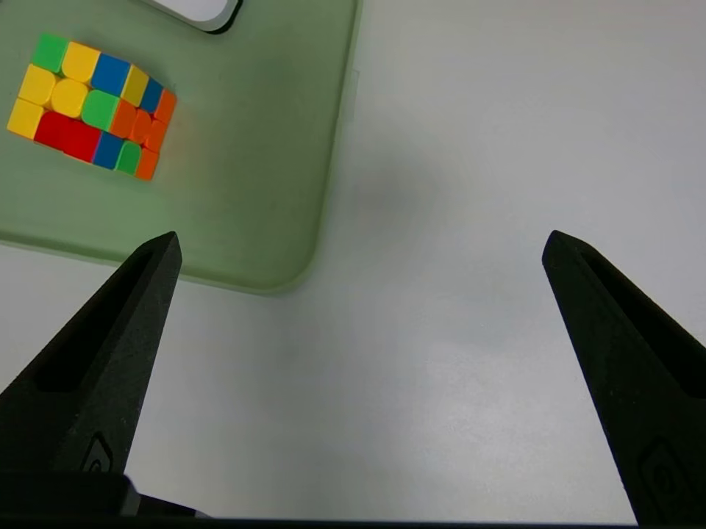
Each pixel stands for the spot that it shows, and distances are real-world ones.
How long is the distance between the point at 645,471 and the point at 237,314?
23.6 centimetres

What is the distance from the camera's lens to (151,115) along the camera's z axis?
0.265 meters

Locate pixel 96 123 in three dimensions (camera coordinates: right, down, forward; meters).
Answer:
(-0.130, -0.071, 0.231)

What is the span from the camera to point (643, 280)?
268mm

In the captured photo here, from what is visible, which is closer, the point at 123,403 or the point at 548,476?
the point at 123,403

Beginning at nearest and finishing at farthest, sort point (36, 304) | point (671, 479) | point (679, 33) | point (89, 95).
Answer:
point (671, 479) → point (89, 95) → point (679, 33) → point (36, 304)

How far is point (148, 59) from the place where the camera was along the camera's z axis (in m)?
0.287

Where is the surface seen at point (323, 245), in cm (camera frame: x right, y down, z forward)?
(-1.8, -1.1, 28.1)

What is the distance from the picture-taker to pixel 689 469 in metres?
0.072

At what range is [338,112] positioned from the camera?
0.278 meters

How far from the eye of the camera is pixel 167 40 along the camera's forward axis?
0.286 meters

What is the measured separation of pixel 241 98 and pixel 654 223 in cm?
24.2

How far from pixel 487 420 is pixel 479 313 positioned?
6.1cm

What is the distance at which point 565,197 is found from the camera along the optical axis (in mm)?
271

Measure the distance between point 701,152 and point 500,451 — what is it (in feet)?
0.638

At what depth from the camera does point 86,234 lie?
29.1 centimetres

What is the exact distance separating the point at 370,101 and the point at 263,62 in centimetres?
6.8

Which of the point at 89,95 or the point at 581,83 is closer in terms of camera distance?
the point at 89,95

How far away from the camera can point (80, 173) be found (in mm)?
291

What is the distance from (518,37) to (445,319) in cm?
16.3

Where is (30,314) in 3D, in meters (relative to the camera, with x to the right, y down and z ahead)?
(-0.212, 0.033, 0.297)

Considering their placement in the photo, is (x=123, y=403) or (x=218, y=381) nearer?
(x=123, y=403)

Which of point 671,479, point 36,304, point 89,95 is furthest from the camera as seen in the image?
point 36,304
